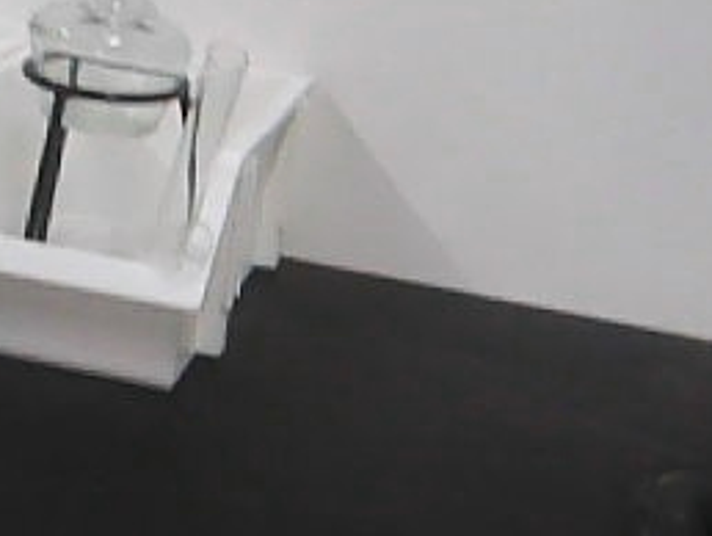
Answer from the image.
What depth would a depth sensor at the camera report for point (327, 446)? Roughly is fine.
590 millimeters
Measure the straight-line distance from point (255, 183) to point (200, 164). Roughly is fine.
29 millimeters
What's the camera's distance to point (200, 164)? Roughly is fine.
669 millimeters
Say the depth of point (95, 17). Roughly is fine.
630 millimeters
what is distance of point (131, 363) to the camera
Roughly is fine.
611 millimeters
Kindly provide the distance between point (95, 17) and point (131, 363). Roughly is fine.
160 millimeters
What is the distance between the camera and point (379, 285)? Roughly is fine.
787 millimeters
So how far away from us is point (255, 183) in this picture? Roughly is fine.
675 millimeters
